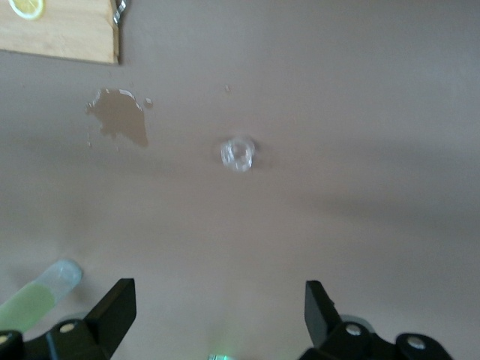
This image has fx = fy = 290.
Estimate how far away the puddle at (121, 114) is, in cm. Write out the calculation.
Actual size ≈ 11.3 cm
Edge pixels: (87, 105), (144, 121)
Size in the image = √((144 − 87)² + (121 − 105)²) = 59 px
Distance = focal length × actual size / size in the image = 290 × 11.3 / 59 = 55.5 cm
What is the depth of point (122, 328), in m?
0.133
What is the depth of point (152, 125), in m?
0.524
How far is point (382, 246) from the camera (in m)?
0.529
